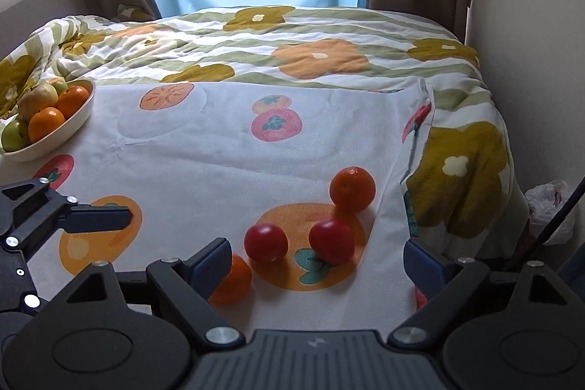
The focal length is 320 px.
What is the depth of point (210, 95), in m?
0.415
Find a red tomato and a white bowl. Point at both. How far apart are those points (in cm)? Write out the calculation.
Red tomato: pixel (266, 244), depth ~ 21.9 cm
White bowl: pixel (64, 132), depth ~ 33.2 cm
Offset across the image ~ 32.0 cm
Depth offset = 33.2 - 21.9 = 11.3 cm
Distance = sqrt(offset across the image**2 + depth offset**2) = sqrt(32.0**2 + 11.3**2) = 33.9 cm
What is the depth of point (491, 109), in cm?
63.0
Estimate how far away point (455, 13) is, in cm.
125.1
